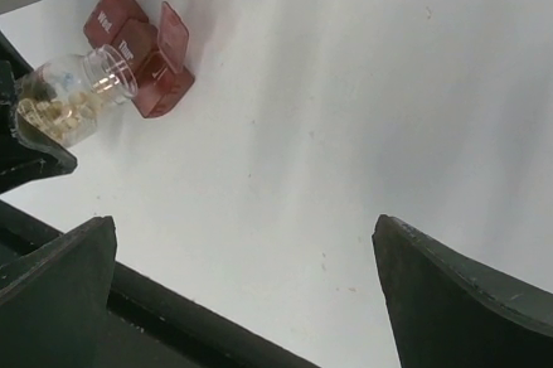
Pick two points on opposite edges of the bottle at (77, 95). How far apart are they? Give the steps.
Actual size ≈ 4.6 cm
Endpoints: (55, 60), (98, 127)
Size in the image = √((98 − 55)² + (127 − 60)²) = 80 px
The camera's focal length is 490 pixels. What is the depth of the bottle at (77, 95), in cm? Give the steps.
Depth = focal length × actual size / size in the image = 490 × 4.6 / 80 = 28.2 cm
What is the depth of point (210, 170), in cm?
32.3
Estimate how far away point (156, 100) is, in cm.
31.4
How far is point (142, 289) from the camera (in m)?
0.38
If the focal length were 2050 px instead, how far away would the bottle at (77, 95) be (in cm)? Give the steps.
Depth = focal length × actual size / size in the image = 2050 × 4.6 / 80 = 117.9 cm
